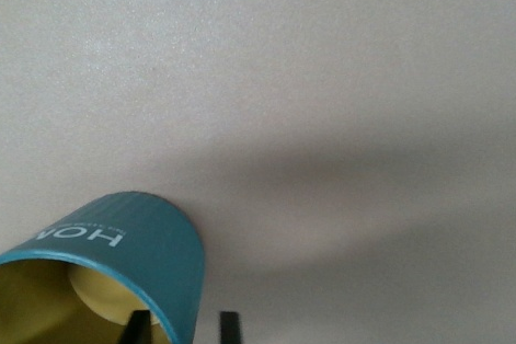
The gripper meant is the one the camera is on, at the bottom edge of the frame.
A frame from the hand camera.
Query: Left or right of the gripper: the cup at (140, 247)?
a) left
b) right
Result: a)
Query: image from the wrist: is it up or down to get on the cup at (140, 247)
a) up
b) down
Result: a)
Query: Where along the depth axis is the cup at (140, 247), counting from the camera?
a) 0.342 meters
b) 0.104 meters
c) 0.155 meters
d) 0.230 meters
Result: c)
